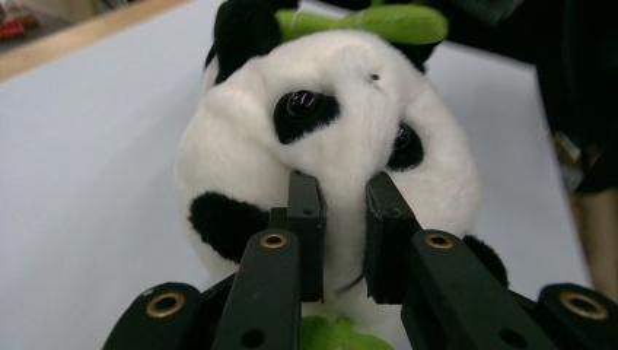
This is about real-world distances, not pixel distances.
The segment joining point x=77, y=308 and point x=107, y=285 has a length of 0.6 inches.
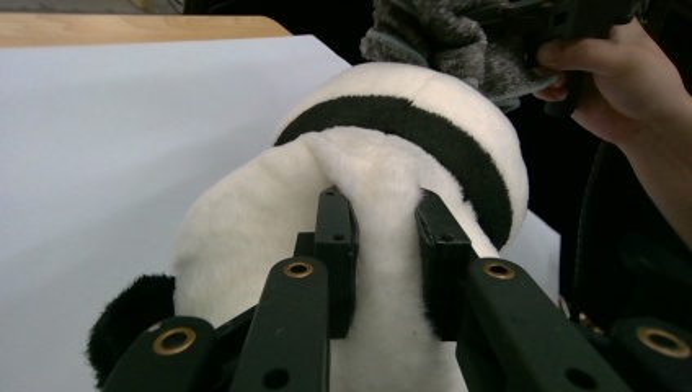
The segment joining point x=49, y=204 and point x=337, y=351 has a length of 8.0 inches.
